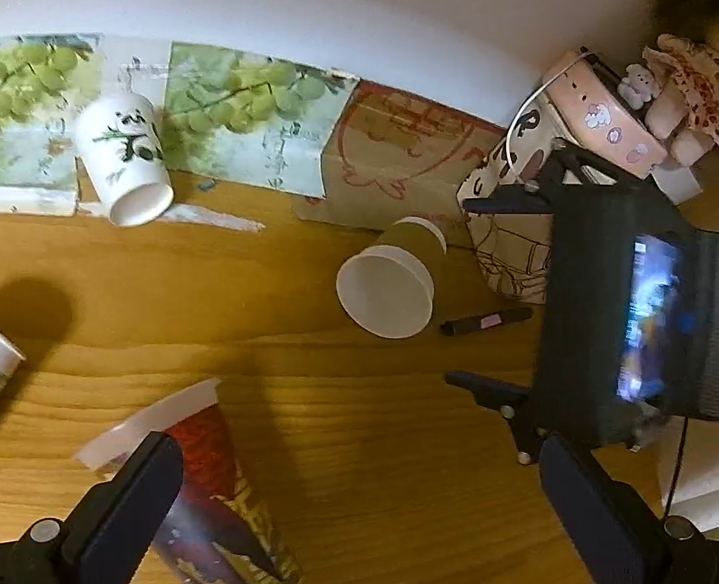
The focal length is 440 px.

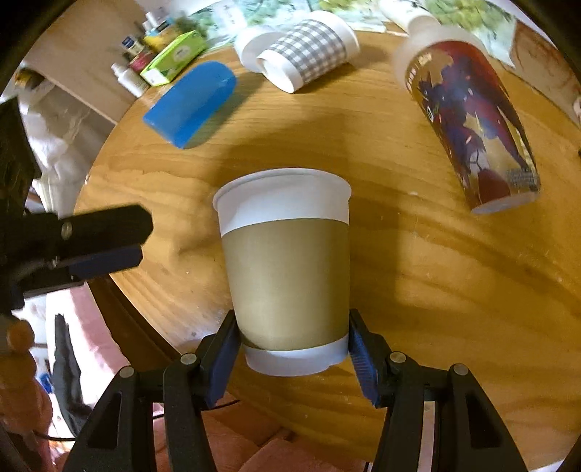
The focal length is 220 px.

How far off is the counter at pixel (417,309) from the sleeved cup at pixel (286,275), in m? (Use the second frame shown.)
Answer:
About 0.086m.
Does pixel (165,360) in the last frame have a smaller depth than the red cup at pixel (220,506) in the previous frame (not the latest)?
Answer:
No.
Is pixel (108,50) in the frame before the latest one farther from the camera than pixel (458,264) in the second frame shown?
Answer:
Yes.
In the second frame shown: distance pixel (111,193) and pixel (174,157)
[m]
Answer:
About 0.160m.
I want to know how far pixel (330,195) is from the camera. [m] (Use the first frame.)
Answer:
About 0.395m.
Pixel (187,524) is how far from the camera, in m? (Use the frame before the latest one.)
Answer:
About 0.162m.
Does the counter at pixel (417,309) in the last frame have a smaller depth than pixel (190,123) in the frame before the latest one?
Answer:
Yes.
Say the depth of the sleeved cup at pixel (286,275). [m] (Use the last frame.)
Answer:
About 0.084m.
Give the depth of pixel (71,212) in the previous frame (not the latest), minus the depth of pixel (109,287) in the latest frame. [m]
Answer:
-0.853m.
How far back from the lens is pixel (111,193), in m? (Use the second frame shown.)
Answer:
About 0.259m.
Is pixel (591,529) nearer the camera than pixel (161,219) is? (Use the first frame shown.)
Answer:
Yes.
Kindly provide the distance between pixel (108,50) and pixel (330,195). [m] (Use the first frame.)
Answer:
About 0.237m.
